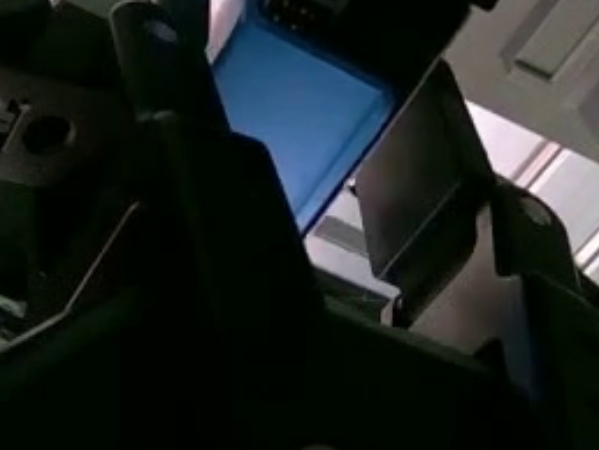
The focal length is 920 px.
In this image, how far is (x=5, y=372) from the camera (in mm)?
70

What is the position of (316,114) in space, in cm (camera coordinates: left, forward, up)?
(-0.2, 11.7, 1.4)

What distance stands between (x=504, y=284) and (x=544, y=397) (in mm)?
21

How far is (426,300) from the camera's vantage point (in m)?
0.125

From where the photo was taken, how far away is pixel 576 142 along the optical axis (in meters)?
0.298

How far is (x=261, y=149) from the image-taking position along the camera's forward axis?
0.313 feet

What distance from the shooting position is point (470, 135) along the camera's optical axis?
13.4 centimetres

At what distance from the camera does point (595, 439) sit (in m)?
0.084

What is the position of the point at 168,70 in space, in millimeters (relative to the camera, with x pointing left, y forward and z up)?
(15, 104, 18)

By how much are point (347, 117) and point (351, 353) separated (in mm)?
40

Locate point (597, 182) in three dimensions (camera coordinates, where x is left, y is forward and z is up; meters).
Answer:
(-0.100, 0.318, 0.015)

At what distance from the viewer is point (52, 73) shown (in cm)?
10.2

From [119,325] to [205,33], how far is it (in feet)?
0.177

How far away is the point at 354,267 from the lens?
0.337m

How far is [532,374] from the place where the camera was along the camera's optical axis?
9.1 centimetres

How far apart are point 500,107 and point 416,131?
15.9 cm

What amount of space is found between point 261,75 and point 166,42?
13mm
